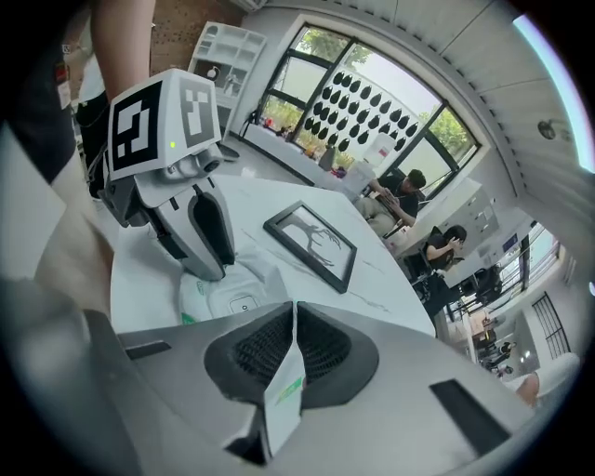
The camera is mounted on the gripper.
How distant is the pack at pixel (232,294) from point (285,203)? Round it.
Answer: about 26 centimetres
Depth comparison between point (412,284) and the pack at pixel (232,294): which is farther?
Answer: point (412,284)
Estimate how far from the lens point (203,180) is. Round it.
Answer: about 13 centimetres
I need to know which of point (333,157) and point (323,301) is farther from the camera.
Answer: point (333,157)
Say the depth of point (405,156). Round it.
Answer: about 176 centimetres
distance from camera to point (285,203)? Round it.
Answer: about 35 centimetres
Say how far point (405,156) is from point (203,180). Round it.
Answer: about 274 centimetres
does the camera sit more than 300 centimetres from point (361,146)
Answer: no
